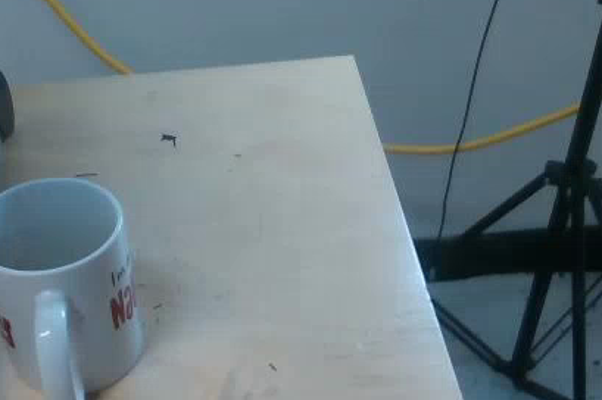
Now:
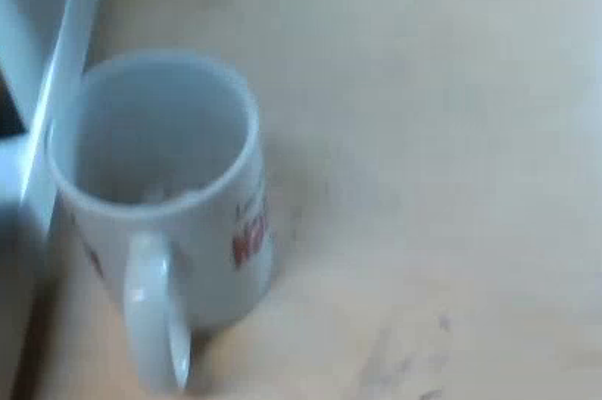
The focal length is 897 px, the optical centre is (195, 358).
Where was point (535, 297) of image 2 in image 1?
[335, 347]
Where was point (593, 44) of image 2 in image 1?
[359, 190]
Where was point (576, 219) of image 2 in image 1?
[358, 297]
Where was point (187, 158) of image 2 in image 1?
[74, 261]
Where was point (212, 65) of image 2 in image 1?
[89, 189]
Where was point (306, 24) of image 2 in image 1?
[155, 187]
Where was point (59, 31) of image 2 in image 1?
out of view
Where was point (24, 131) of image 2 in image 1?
out of view
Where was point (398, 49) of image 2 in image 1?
[223, 200]
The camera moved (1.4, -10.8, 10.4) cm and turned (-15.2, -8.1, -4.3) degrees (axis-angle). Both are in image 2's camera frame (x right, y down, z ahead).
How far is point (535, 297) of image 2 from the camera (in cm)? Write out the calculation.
In image 1: (335, 347)
Lens distortion: small
With the camera's turn undone = (335, 347) rotated by (15.2, 8.1, 4.3) degrees = (487, 114)
Disparity in y = 114 - 297 = -183 px
Pixels from centre = 114 - 358 = -244 px
Depth = (focal length × move down - pixels from centre × move ahead) / disparity = (897 × (-10.8) - (-244) × 10.4) / (-183) = (-9687.6 - (-2537.6)) / (-183) = -7150 / (-183) = 39.1 cm
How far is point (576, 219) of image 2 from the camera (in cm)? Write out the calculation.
In image 1: (358, 297)
Lens distortion: small
With the camera's turn undone = (358, 297) rotated by (15.2, 8.1, 4.3) degrees = (521, 59)
Disparity in y = 59 - 219 = -160 px
Pixels from centre = 59 - 358 = -299 px
Depth = (focal length × move down - pixels from centre × move ahead) / disparity = (897 × (-10.8) - (-299) × 10.4) / (-160) = (-9687.6 - (-3109.6)) / (-160) = -6578 / (-160) = 41.1 cm
